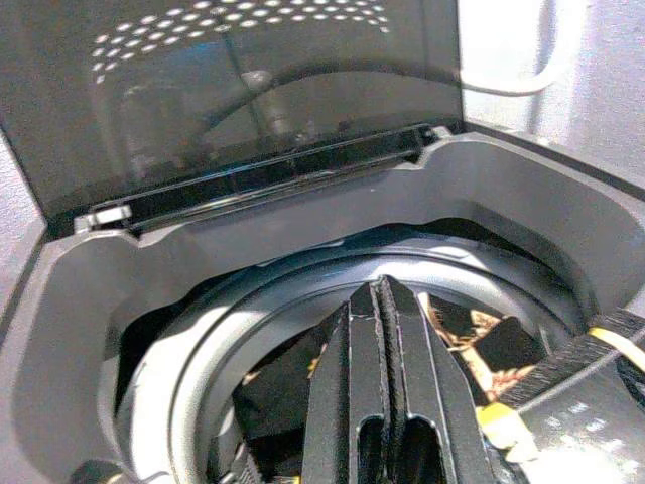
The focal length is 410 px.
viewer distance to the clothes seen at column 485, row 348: 0.436 metres.
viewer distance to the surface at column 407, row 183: 0.436 metres.
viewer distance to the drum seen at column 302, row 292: 0.495 metres.
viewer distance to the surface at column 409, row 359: 0.077 metres.
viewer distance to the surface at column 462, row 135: 0.432 metres.
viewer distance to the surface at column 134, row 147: 0.376 metres.
